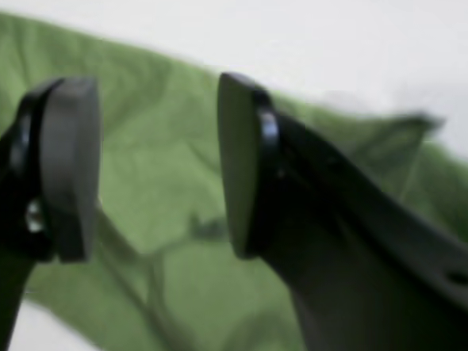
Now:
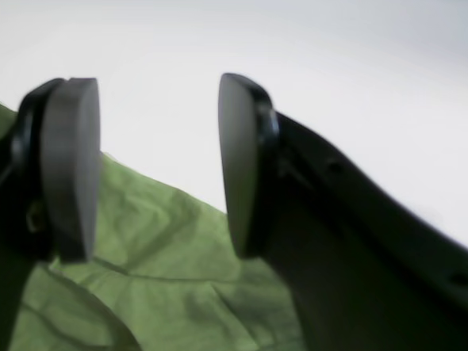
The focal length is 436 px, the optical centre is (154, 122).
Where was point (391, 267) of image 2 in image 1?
on the gripper
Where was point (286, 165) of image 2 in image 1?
on the gripper
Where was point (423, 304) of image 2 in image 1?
on the gripper
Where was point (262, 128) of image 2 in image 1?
on the gripper
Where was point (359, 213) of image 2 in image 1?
on the gripper
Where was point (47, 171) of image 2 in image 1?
on the gripper
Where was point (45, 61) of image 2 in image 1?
out of view
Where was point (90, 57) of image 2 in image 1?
out of view
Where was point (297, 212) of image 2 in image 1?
on the gripper
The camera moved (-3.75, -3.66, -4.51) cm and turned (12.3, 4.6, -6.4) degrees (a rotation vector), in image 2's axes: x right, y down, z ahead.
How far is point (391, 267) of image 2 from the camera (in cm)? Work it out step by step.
Same point in image 1: it moves with the camera, so can't triangulate
Depth by eye ≈ 5.7 cm
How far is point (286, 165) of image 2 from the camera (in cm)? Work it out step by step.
Same point in image 1: it moves with the camera, so can't triangulate
Depth by eye ≈ 8.2 cm
